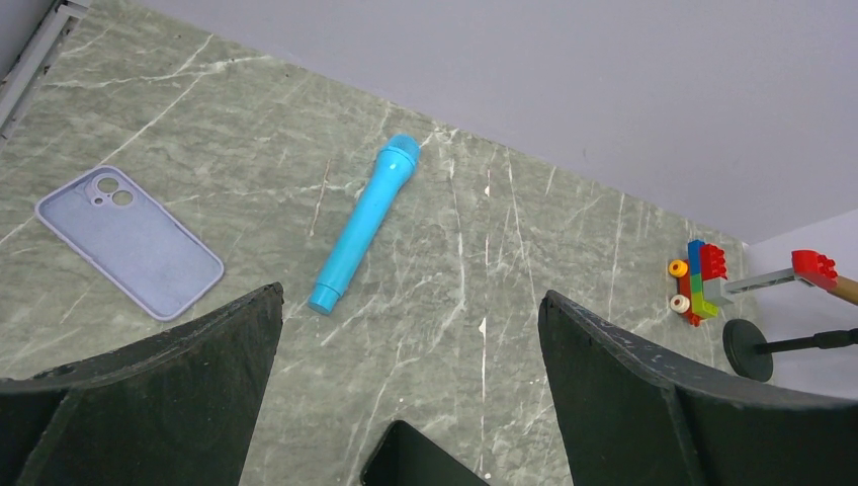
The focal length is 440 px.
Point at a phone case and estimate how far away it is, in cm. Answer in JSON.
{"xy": [130, 241], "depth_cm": 39.9}
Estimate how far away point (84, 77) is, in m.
0.435
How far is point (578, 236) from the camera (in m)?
0.664
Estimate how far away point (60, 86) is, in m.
0.422
